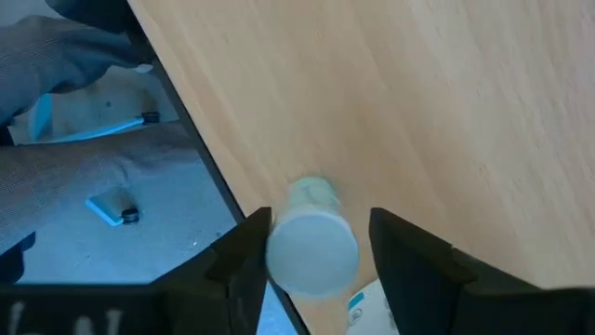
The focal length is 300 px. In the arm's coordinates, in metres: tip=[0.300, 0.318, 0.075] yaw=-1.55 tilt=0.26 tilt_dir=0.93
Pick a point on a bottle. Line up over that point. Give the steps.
Bottle: pixel (311, 247)
Going straight down, the gripper lands at: (327, 218)
Error right in the picture ≈ -0.001 m
Error up in the picture ≈ 0.000 m
Picture right, in the arm's axes = (cos(yaw), sin(yaw)) = (cos(-1.55), sin(-1.55)) = (0.021, -1.000)
Picture up, in the arm's axes = (-sin(yaw), cos(yaw)) = (1.000, 0.021)
Move = error right * picture right + error up * picture up = -0.001 * (0.021, -1.000) + 0.000 * (1.000, 0.021) = (0.000, 0.001) m
Target = tip + move = (0.300, 0.318) + (0.000, 0.001) = (0.300, 0.319) m
Length of the move = sqrt(0.000^2 + 0.001^2) = 0.001 m
Already lined up (within 0.02 m)? 0.001 < 0.02, so yes
